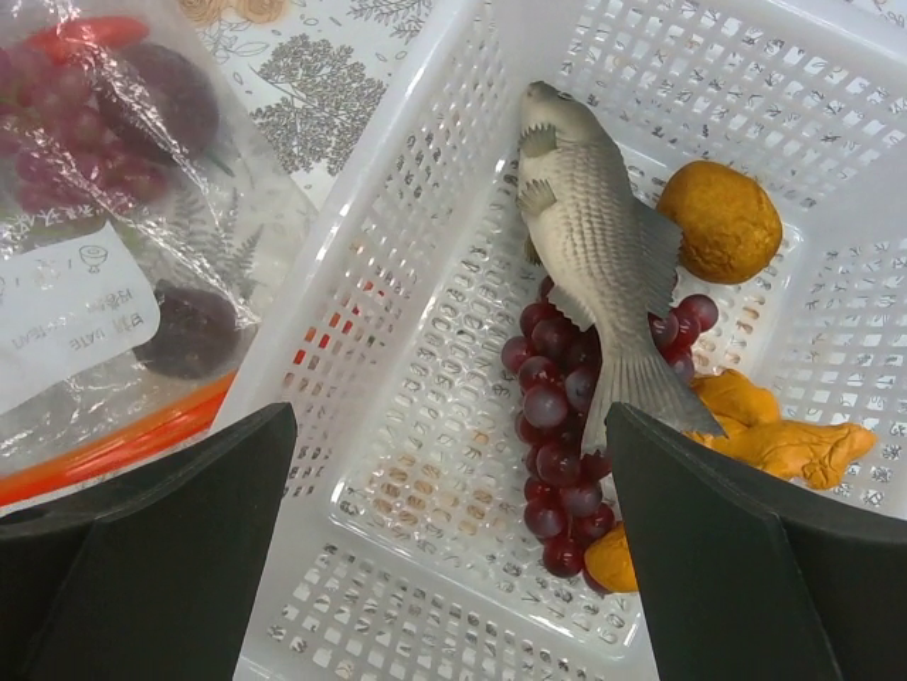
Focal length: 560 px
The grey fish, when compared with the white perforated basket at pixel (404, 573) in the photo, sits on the right.
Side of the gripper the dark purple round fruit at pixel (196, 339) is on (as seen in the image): left
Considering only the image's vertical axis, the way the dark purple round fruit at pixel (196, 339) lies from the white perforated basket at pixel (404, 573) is up.
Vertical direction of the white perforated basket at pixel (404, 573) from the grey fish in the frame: down
